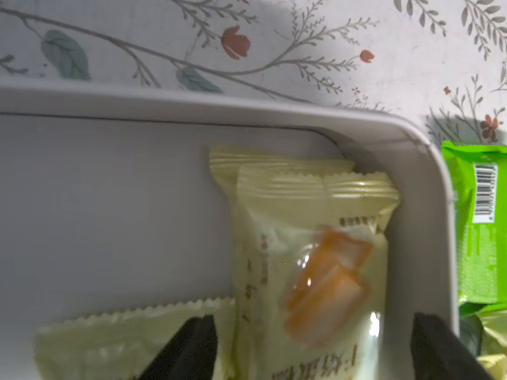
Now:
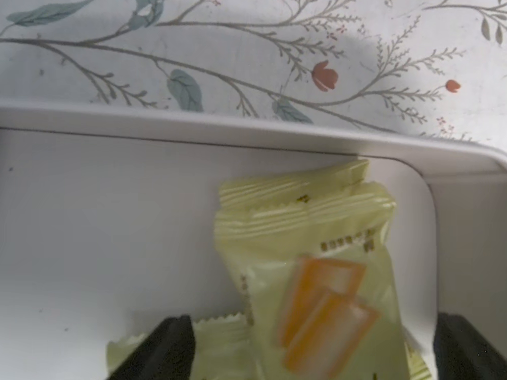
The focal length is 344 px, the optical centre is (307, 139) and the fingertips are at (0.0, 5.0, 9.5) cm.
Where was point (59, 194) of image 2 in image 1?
out of view
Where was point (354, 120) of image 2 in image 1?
[268, 90]
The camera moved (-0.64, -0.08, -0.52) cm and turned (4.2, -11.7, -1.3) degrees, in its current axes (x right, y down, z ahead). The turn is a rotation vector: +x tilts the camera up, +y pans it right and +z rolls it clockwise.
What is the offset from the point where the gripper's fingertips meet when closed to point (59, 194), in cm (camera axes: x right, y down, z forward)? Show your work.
Same point in image 1: out of view, so can't triangulate
Depth by eye: about 11.6 cm
Right of the camera: about -8.4 cm
Down from the camera: about 1.7 cm
Offset = (right, down, depth) - fingertips = (-8.4, 1.7, 11.6) - (0.0, 5.0, 9.5) = (-8.4, -3.3, 2.1) cm
Between the fingers? no
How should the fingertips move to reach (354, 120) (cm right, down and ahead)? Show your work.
Same point in image 1: (268, 90)
Lens distortion: small
Without the rotation = (268, 90) rotated by (-4.2, 11.7, 1.3) degrees = (339, 116)
Parallax in x = 339 - 354 = -15 px
Pixels from centre = 339 - 307 = 32 px
Depth = (focal length * move right - pixels from centre * move ahead) / parallax = (344 * (-0.64) - 32 * (-0.52)) / (-15) = (-220.16 - (-16.64)) / (-15) = -203.52 / (-15) = 13.6 cm
Right of the camera = (x - centre x) * depth / focal length = (354 - 307) * 13.6 / 344 = 1.9 cm
Down from the camera = (y - centre y) * depth / focal length = (120 - 139) * 13.6 / 344 = -0.8 cm
Offset = (right, down, depth) - fingertips = (1.9, -0.8, 13.6) - (0.0, 5.0, 9.5) = (1.9, -5.8, 4.1) cm
Between the fingers? no
